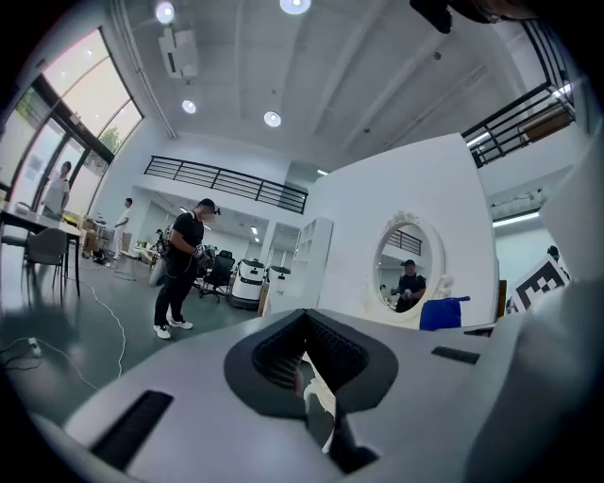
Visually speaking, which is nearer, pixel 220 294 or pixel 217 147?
pixel 220 294

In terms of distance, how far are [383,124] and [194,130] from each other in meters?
6.501

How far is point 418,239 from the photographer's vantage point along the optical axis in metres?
0.727

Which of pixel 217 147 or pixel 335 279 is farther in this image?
pixel 217 147

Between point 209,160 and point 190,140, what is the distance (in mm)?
1419

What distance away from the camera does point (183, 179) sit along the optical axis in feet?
11.447

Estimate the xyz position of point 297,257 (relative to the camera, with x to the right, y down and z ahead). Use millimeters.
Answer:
(-94, 291, 2434)

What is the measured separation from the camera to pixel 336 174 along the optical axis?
2.455m

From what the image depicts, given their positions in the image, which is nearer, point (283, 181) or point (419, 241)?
point (419, 241)

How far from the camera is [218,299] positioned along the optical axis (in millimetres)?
2738

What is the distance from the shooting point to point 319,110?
339.3cm

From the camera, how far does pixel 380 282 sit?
0.935 metres

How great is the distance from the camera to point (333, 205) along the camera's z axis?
7.220 ft

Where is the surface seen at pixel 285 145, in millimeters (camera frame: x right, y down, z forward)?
(-615, -3288, 4411)

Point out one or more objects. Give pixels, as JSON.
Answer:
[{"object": "mirror", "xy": [408, 268]}]

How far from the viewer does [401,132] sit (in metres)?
3.343

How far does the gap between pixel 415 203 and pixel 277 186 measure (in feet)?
13.577

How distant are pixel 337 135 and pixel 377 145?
144.3 centimetres
